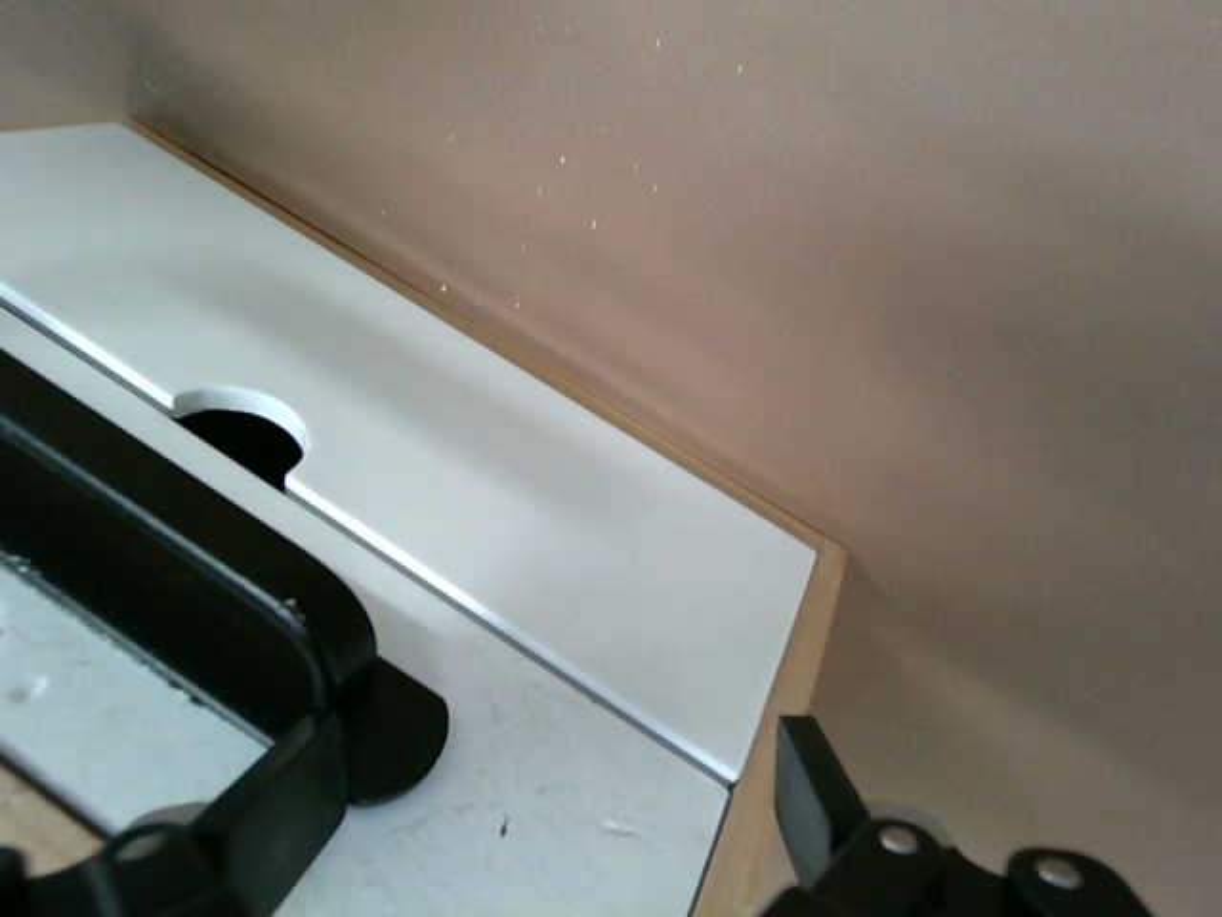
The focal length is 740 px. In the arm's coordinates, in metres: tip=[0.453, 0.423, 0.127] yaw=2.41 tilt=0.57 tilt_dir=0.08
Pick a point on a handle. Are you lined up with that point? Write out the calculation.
Handle: pixel (174, 595)
Spot straight below the gripper: (577, 713)
Error right in the picture: about -0.066 m
Error up in the picture: about 0.041 m
Picture right, in the arm's axes = (cos(yaw), sin(yaw)) = (cos(2.41), sin(2.41)) = (-0.744, 0.668)
Picture up, in the arm's axes = (-sin(yaw), cos(yaw)) = (-0.668, -0.744)
Move = error right * picture right + error up * picture up = -0.066 * (-0.744, 0.668) + 0.041 * (-0.668, -0.744) = (0.022, -0.075) m
Target = tip + move = (0.453, 0.423) + (0.022, -0.075) = (0.475, 0.348) m
Distance to move = sqrt(0.022^2 + (-0.075)^2) = 0.078 m
Lined up (within 0.02 m)? 0.078 >= 0.02, so no
